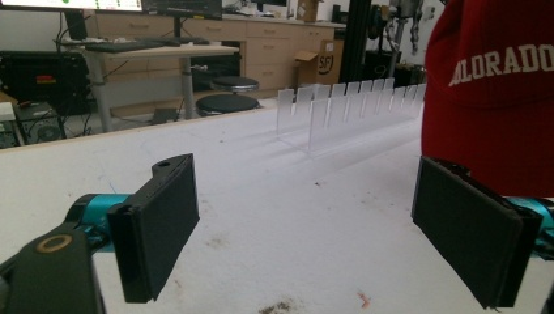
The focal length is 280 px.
Relative to the camera, the cardboard box at <320, 62> sits at a depth of 3.08 m.
From where the picture was taken, the surface at <267, 22> is about 2.81 m away.
A straight line from the cardboard box at <320, 62> to the surface at <1, 212> would be 3.13 m long.
